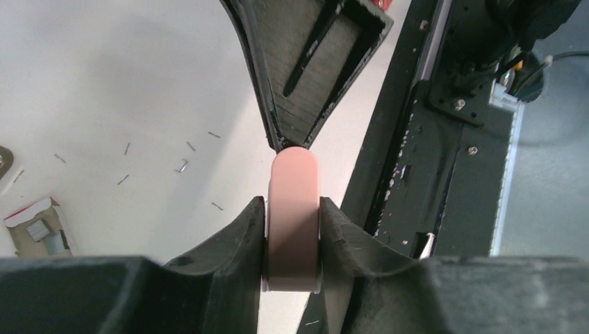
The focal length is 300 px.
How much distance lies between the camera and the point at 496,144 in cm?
33.4

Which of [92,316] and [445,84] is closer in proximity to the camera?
[92,316]

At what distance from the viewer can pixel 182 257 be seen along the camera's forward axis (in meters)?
0.079

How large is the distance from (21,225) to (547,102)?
566mm

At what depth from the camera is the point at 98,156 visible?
0.907 feet

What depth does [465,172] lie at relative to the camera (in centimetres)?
32.0

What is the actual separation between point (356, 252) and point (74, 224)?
27.8 cm

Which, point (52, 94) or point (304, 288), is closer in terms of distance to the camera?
point (304, 288)

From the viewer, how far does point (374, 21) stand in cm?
12.9

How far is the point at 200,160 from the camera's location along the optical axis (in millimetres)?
289

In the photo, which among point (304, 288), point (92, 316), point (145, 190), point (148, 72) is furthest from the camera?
point (148, 72)

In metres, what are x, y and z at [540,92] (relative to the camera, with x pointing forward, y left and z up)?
(0.364, -0.299, 0.094)

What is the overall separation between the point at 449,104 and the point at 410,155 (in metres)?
0.079

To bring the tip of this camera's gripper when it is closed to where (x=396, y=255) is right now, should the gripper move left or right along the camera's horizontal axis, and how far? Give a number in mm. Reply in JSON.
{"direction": "right", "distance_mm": 28}

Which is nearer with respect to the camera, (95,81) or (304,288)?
(304,288)

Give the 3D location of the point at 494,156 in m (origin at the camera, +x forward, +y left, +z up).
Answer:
(0.330, -0.220, 0.014)

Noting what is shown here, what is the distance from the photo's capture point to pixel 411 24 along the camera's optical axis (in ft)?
1.210

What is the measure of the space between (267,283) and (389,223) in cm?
20.4

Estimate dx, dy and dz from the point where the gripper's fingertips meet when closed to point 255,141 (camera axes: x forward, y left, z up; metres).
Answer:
(0.152, 0.039, 0.045)

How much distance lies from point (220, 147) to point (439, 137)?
0.771 feet

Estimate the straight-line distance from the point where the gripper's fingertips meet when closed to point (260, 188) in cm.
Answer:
14.5

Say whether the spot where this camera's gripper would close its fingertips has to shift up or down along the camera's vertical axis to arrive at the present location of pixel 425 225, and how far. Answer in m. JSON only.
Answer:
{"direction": "down", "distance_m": 0.039}

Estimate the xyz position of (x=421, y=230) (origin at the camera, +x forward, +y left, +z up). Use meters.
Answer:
(0.299, -0.124, -0.061)

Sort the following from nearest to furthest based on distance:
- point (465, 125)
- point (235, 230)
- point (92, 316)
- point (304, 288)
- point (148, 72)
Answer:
point (92, 316) < point (235, 230) < point (304, 288) < point (148, 72) < point (465, 125)

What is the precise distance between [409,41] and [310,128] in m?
0.284

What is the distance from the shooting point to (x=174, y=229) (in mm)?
270

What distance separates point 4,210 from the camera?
0.255 meters
